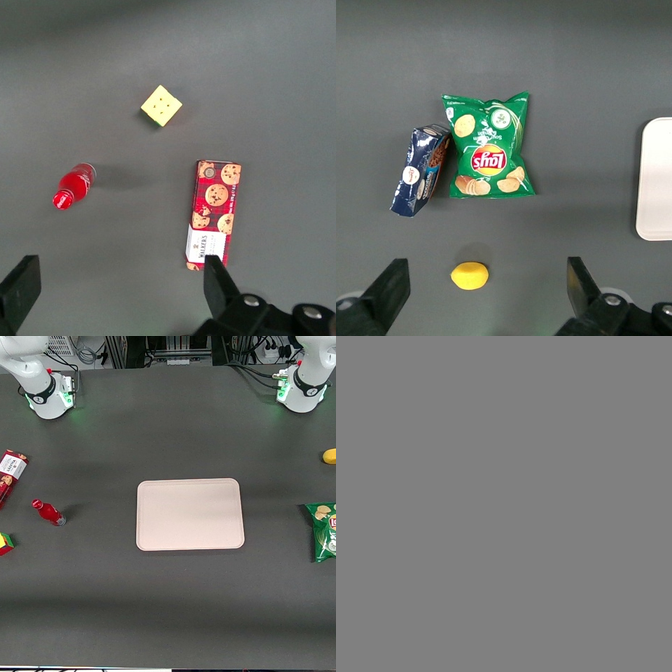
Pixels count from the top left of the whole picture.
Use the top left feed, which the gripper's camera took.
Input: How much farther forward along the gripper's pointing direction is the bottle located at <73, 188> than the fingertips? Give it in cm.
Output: 30.7 centimetres
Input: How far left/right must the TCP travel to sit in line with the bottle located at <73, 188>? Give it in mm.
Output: 97 millimetres left
